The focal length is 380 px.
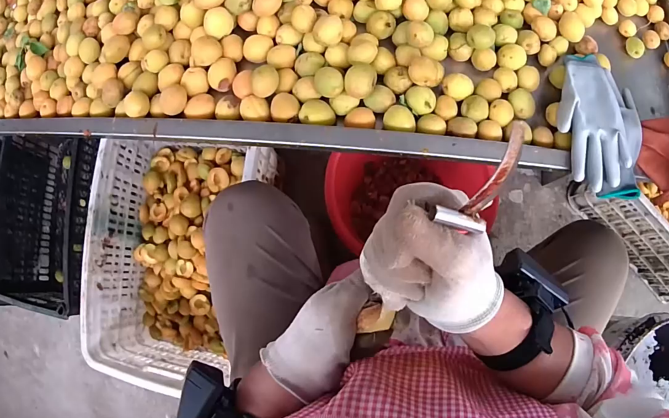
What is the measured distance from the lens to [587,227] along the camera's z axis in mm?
448

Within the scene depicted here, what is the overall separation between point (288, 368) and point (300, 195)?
633mm

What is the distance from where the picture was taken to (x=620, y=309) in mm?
796

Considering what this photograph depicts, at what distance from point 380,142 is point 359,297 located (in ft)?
0.680

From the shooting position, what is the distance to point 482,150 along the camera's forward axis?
1.401 ft

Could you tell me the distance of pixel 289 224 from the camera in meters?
0.494

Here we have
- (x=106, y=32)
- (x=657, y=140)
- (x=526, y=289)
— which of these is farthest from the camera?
(x=106, y=32)

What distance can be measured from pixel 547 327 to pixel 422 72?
0.329 meters

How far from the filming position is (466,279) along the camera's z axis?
0.206 metres

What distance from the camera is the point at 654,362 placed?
60.9cm

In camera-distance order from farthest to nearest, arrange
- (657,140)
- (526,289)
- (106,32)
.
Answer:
1. (106,32)
2. (657,140)
3. (526,289)

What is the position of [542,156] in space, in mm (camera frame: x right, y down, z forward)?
(258, -65, 418)

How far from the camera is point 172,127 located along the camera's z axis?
1.496 ft

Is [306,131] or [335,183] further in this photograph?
[335,183]

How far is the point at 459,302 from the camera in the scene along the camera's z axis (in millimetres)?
217

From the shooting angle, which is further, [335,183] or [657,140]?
[335,183]

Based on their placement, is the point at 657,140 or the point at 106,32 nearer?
the point at 657,140

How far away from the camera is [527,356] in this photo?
0.248 m

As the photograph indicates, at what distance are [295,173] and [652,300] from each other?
3.521ft

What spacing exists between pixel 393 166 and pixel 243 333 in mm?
560

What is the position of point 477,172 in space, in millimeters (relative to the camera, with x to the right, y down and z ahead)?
(253, -64, 639)

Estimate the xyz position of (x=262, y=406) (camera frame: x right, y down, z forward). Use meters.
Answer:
(-0.065, 0.162, 0.278)

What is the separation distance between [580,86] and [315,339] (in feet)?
1.538
